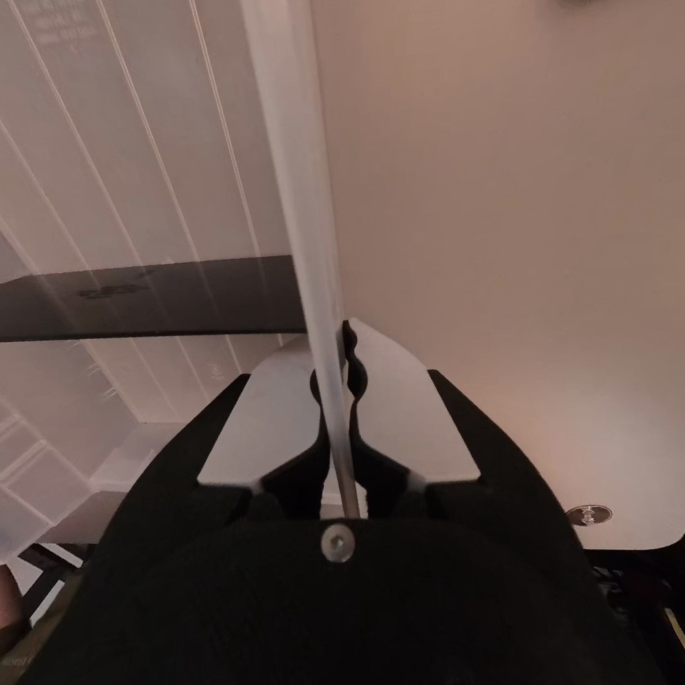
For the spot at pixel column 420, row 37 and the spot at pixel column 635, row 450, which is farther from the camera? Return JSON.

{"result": "spot at pixel column 635, row 450"}

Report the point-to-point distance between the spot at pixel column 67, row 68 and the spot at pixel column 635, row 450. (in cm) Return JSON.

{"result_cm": 37.4}

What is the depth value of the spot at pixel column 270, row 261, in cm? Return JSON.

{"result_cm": 14.4}

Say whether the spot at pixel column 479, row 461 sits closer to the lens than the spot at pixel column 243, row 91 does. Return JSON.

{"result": true}

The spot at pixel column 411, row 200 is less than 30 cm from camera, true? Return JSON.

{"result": true}

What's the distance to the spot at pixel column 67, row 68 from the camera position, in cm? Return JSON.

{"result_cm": 11.6}

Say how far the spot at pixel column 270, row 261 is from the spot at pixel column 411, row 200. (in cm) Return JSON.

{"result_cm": 7.3}

